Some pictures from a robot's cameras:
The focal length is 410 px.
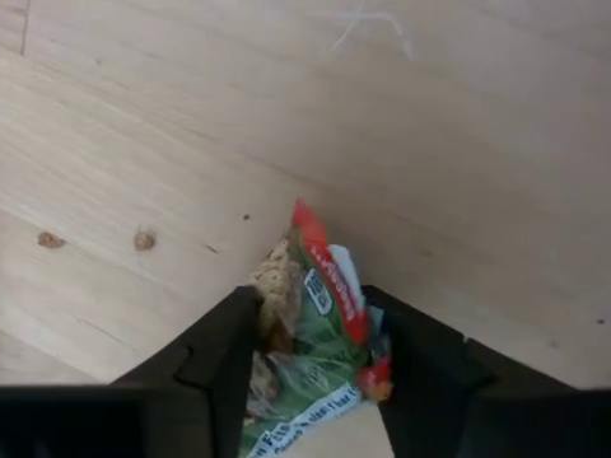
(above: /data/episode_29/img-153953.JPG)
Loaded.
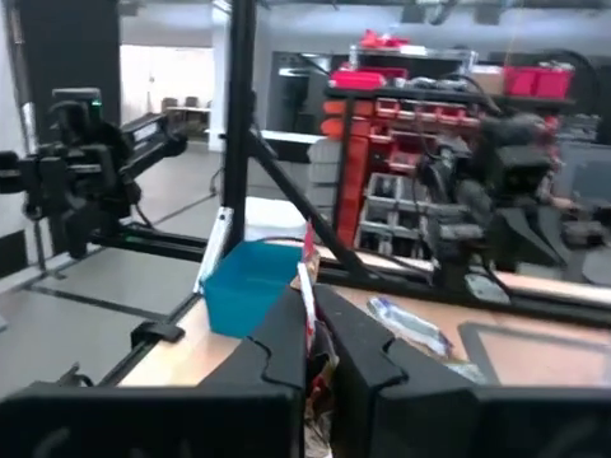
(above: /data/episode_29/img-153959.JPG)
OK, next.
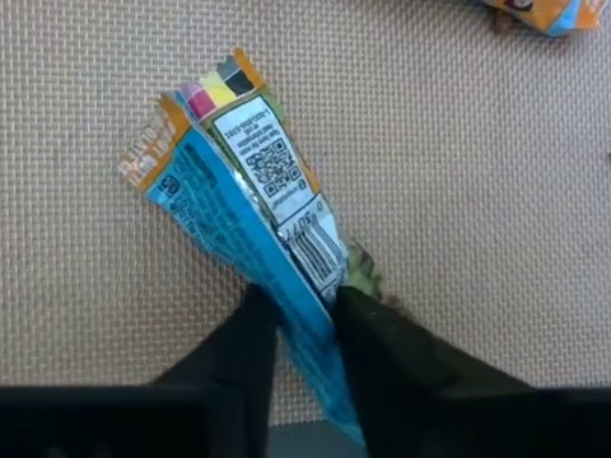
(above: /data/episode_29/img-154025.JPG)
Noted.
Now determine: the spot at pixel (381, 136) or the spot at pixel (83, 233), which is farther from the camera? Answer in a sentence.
Of the spot at pixel (381, 136) and the spot at pixel (83, 233), the one sitting further away is the spot at pixel (381, 136).
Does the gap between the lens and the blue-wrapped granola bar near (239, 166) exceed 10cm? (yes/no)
No.
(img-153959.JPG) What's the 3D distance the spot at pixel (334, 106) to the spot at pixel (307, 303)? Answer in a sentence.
A string stretched from the spot at pixel (334, 106) to the spot at pixel (307, 303) would measure 264.3cm.
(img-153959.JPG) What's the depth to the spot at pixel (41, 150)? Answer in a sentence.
In camera coordinates, the spot at pixel (41, 150) has a depth of 53.7cm.
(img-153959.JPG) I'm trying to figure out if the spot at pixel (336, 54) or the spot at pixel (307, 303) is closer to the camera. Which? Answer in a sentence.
Of the spot at pixel (307, 303) and the spot at pixel (336, 54), the one nearer the lens is the spot at pixel (307, 303).
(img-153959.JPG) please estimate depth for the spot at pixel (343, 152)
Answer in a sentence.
The spot at pixel (343, 152) is at a depth of 258.3cm.
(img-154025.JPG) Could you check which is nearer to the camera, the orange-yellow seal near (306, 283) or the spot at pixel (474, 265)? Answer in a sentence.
Of the spot at pixel (474, 265) and the orange-yellow seal near (306, 283), the one nearer the lens is the orange-yellow seal near (306, 283).
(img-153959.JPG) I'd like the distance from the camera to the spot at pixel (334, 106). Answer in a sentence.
Seen from the camera, the spot at pixel (334, 106) lies at a depth of 261.2cm.
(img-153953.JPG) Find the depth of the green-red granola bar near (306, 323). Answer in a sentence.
Seen from the camera, the green-red granola bar near (306, 323) lies at a depth of 8.8cm.
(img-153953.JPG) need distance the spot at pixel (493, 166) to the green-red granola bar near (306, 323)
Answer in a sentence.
The estimated distance from the green-red granola bar near (306, 323) to the spot at pixel (493, 166) is 5.4cm.
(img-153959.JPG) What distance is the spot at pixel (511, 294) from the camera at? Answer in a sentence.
The estimated depth of the spot at pixel (511, 294) from the camera is 66.3cm.
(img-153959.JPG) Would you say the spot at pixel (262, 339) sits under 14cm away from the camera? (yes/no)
Yes.
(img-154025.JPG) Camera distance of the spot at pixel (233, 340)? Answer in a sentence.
From the look of it, the spot at pixel (233, 340) is 7.1cm from the camera.
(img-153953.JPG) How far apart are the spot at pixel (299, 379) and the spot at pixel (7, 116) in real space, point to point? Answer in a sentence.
Going straight from the spot at pixel (299, 379) to the spot at pixel (7, 116) covers 10.5cm.
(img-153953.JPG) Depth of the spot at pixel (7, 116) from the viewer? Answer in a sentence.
The spot at pixel (7, 116) appears at a camera distance of 10.8cm.
